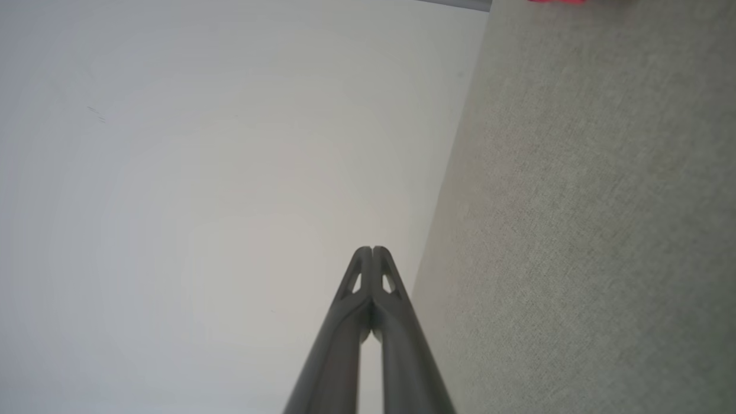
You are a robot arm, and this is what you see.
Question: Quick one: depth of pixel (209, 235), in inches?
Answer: 22.3 inches.

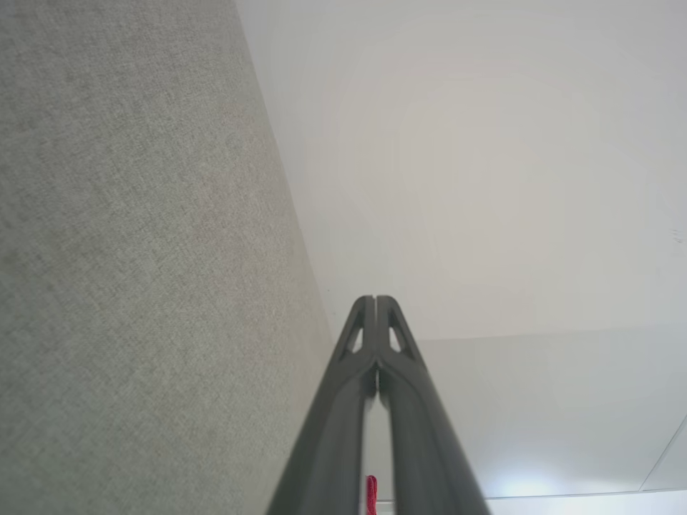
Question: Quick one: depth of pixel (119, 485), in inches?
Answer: 6.4 inches.

